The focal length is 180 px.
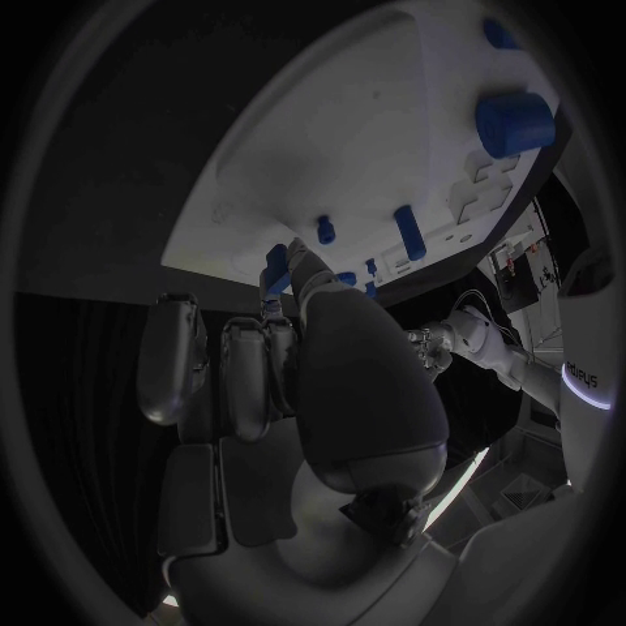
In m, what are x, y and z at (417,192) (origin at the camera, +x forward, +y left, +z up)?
(0.114, -0.090, 0.080)

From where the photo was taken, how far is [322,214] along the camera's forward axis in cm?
12.6

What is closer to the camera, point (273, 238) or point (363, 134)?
point (363, 134)

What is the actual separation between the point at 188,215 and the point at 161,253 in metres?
0.062

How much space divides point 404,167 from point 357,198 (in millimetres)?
39

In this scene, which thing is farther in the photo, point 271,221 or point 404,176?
point 271,221

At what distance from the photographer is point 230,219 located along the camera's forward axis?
12.3 centimetres

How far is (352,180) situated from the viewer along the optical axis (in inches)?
3.95

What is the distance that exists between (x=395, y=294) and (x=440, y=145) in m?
0.500

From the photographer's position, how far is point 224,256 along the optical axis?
0.533 ft

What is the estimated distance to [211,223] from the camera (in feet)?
0.394

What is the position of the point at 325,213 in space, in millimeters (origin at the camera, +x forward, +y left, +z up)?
(126, -13, 62)

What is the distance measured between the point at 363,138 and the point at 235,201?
0.296ft

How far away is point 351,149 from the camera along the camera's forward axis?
3.13 inches

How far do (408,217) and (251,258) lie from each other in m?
0.158

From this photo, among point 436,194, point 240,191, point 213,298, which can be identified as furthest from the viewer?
point 213,298

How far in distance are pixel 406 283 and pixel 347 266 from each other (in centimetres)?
28.5

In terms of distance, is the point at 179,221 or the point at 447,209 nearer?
the point at 179,221

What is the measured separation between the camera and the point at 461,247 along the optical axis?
253mm

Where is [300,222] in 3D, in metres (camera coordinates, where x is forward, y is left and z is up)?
(0.129, 0.006, 0.057)

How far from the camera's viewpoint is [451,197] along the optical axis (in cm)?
13.5

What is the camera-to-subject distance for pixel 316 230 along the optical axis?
142 mm

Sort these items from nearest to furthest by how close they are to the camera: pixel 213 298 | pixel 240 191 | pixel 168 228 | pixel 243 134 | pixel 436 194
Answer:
pixel 243 134 → pixel 240 191 → pixel 168 228 → pixel 436 194 → pixel 213 298
